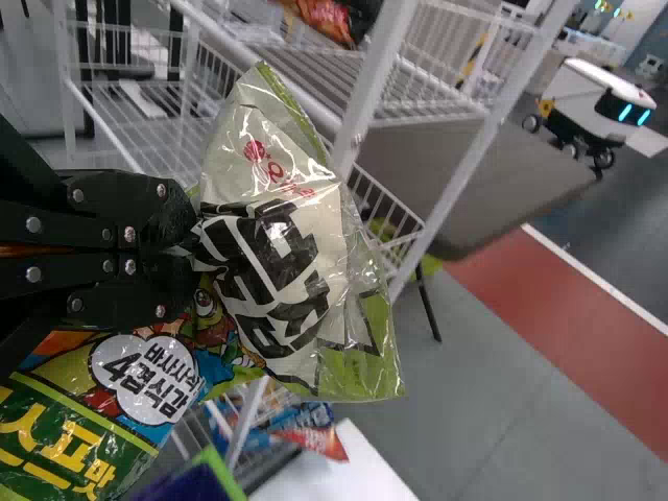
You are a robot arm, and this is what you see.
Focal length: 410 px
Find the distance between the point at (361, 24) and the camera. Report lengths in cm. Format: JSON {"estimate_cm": 52.5}
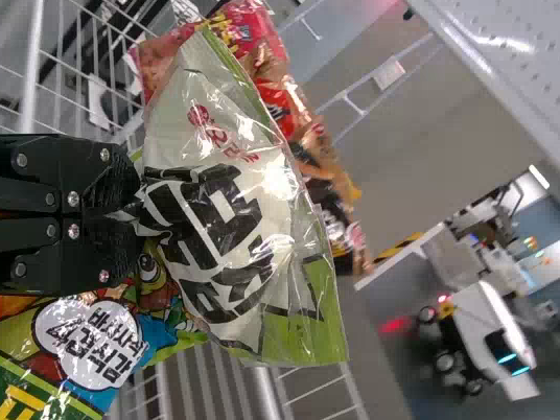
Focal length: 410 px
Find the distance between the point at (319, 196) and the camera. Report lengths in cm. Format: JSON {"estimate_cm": 39.6}
